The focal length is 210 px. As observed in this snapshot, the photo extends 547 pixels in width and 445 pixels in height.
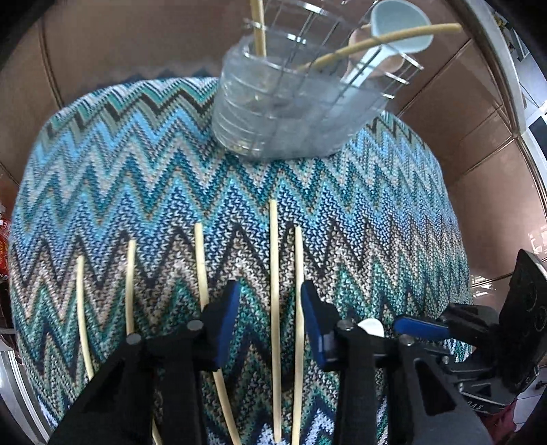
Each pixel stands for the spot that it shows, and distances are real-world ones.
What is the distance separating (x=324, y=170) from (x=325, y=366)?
0.169 metres

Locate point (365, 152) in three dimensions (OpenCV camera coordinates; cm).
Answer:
(11.3, -9.3, 22.1)

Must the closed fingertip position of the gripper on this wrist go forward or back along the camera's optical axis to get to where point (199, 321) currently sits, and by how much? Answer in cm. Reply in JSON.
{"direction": "back", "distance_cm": 5.1}

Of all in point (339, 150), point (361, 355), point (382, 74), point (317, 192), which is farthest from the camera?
point (339, 150)

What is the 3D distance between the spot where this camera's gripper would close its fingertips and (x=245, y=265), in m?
0.023

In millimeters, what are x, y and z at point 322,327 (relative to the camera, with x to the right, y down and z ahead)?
(22, 41, 81)

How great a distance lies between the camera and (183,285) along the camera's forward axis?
12.4 cm

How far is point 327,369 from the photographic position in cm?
6.7

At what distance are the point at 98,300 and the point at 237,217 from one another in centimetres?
11.9

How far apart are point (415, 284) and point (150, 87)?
1.211 feet

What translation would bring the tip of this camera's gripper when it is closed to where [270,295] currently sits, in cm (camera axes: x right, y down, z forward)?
(0.0, 1.0, 0.8)

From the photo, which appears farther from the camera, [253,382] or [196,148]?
[196,148]

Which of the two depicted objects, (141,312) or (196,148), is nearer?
(141,312)

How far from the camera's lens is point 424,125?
0.326 meters

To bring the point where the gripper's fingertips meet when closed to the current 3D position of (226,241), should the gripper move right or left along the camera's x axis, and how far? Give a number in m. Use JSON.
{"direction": "left", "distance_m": 0.030}

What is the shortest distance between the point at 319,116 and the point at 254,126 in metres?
0.047

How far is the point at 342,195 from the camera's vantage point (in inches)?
7.37

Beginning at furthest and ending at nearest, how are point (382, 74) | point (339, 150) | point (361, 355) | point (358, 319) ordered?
point (339, 150) > point (358, 319) > point (382, 74) > point (361, 355)

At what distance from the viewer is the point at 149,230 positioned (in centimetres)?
12.8

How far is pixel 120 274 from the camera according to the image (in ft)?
0.367

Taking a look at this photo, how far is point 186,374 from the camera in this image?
0.053 m

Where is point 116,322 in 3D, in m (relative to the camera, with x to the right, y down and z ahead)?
(-0.102, 0.061, 0.101)

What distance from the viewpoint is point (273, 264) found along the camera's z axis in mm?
145

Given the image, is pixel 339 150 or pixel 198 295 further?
pixel 339 150

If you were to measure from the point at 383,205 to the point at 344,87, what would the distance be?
137 mm

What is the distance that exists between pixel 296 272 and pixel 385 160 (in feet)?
0.621

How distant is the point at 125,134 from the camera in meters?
0.143
